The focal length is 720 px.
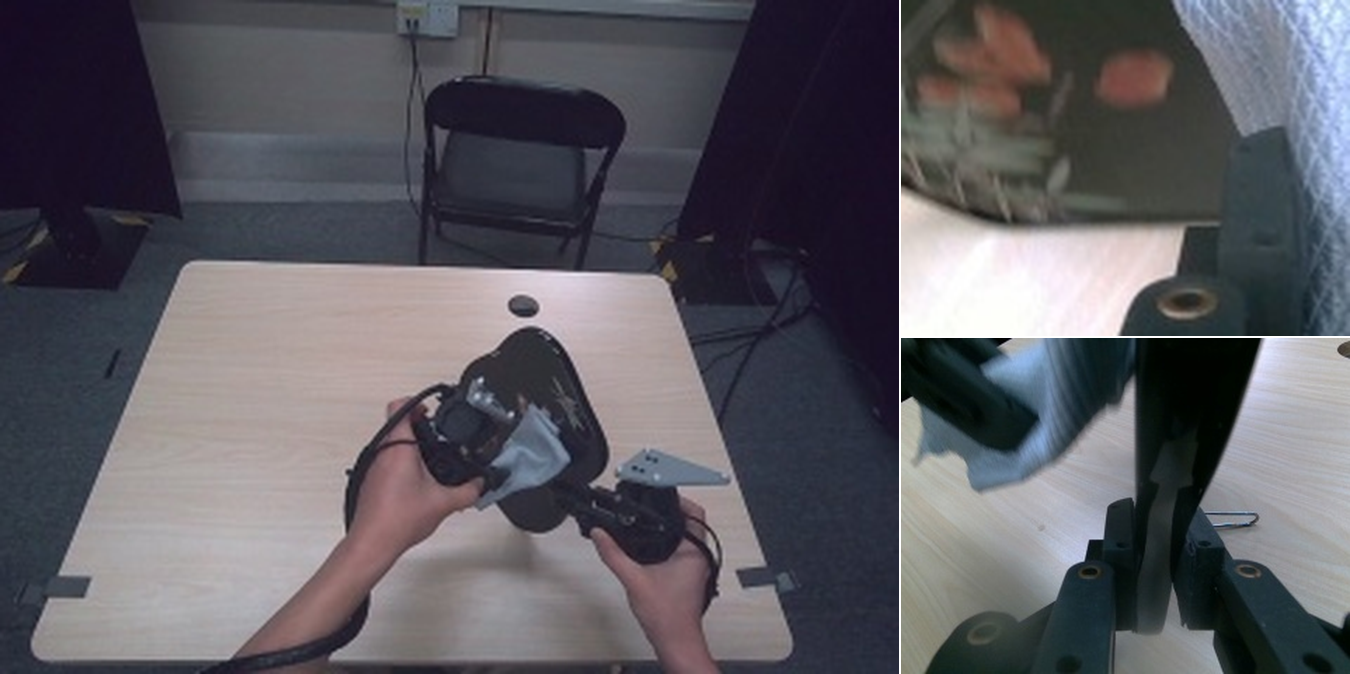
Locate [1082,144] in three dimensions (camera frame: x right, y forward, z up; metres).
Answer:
(-0.010, 0.182, 0.006)

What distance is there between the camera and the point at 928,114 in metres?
0.172

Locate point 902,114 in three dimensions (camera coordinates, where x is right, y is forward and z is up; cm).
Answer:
(-4.8, 17.2, 1.2)

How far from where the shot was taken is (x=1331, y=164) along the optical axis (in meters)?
0.078

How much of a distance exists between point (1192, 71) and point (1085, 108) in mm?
28

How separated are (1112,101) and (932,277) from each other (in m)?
0.097

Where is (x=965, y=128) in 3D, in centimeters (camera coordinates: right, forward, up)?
(-3.6, 17.6, 0.9)

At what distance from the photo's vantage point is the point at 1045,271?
0.750ft

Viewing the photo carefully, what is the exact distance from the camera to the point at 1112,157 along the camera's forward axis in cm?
18.7

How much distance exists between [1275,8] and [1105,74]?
77 mm

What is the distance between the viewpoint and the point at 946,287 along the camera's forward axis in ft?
0.753

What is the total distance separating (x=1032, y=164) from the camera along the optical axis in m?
0.191

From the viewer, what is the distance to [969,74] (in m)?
0.158

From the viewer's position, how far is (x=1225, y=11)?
0.288ft

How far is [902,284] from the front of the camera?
23.1cm
